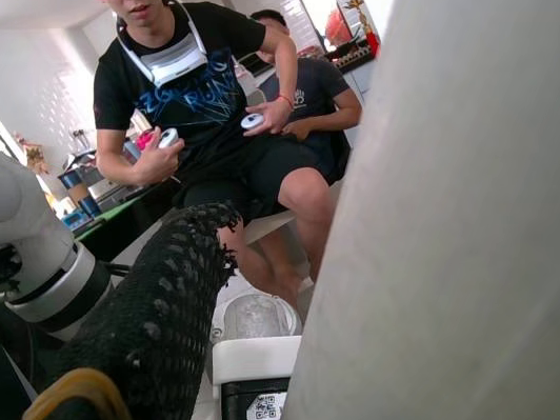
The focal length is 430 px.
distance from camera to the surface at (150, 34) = 0.971 metres
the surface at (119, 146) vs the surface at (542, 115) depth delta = 0.949 metres
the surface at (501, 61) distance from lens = 0.070 metres
